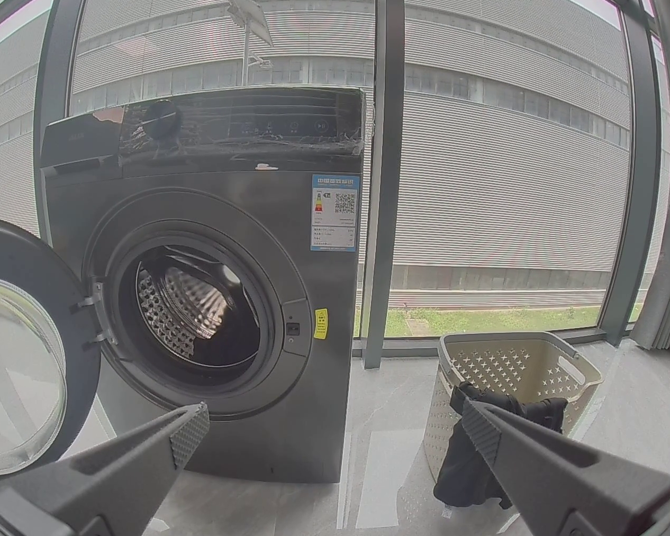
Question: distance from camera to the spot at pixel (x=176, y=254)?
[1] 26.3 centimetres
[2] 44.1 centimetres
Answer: [2]

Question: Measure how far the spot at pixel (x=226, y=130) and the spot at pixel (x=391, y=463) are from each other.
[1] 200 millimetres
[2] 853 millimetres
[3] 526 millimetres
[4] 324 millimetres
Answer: [2]

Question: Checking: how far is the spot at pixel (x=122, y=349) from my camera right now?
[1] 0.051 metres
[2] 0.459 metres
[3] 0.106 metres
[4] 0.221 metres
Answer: [2]

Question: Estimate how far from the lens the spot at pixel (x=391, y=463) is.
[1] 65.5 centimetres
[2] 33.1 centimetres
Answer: [1]

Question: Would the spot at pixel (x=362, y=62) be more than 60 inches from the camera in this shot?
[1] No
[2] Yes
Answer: [1]

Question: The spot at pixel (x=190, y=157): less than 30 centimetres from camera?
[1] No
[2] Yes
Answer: [1]

